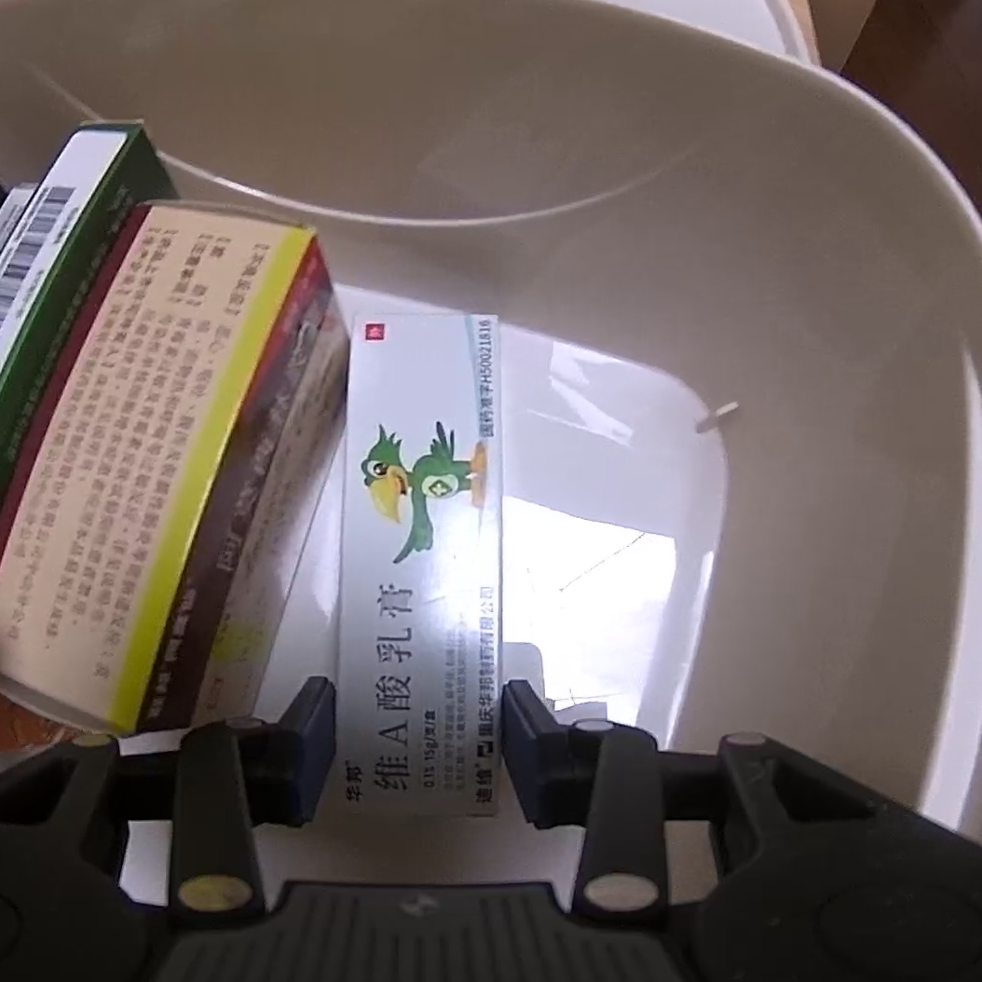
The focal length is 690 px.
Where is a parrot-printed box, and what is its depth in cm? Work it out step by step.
Pixel: (421, 520)
Edge pixels: (413, 815), (433, 315)
Apparent size = √((433 - 413)² + (815 - 315)²) = 500 px
Actual size ≈ 11.6 cm
Depth = focal length × actual size / apparent size = 690 × 11.6 / 500 = 16.0 cm
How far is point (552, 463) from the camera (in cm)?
20.1
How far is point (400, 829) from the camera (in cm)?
18.0
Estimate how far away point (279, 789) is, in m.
0.095
